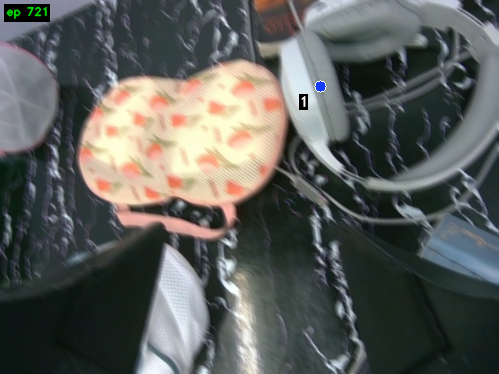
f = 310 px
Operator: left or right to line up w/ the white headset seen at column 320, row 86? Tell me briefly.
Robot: Should be right.
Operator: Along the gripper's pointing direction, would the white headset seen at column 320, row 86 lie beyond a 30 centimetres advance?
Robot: no
